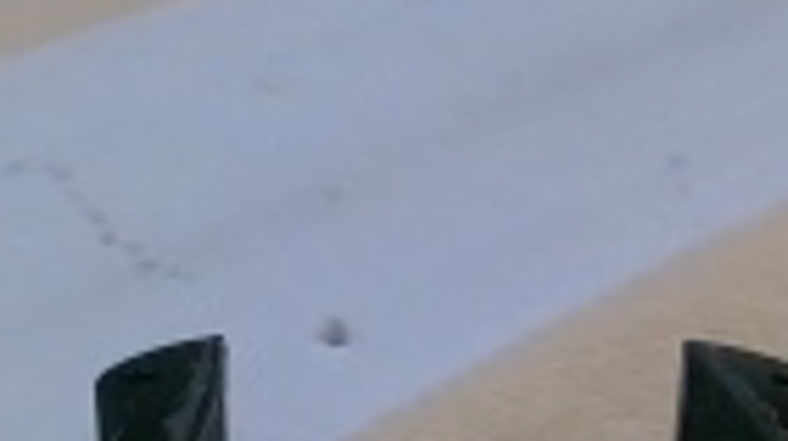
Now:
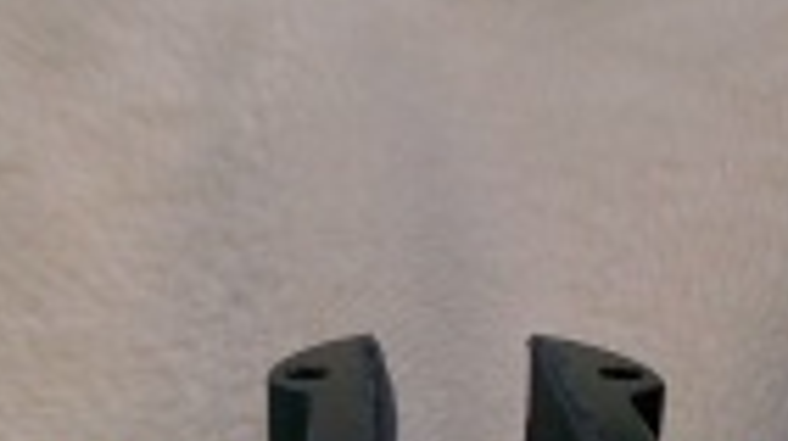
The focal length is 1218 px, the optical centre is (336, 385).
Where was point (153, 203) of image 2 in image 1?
out of view
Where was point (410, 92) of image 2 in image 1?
out of view
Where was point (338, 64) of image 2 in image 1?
out of view
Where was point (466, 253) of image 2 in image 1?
out of view
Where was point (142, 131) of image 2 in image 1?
out of view
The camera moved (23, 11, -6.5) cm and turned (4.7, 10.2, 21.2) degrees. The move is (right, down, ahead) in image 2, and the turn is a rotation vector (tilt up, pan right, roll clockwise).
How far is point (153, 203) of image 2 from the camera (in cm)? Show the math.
Match in image 1: out of view, so can't triangulate
Estimated depth: about 18.6 cm
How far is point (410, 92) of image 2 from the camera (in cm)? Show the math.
Match in image 1: out of view, so can't triangulate
Estimated depth: about 21.0 cm
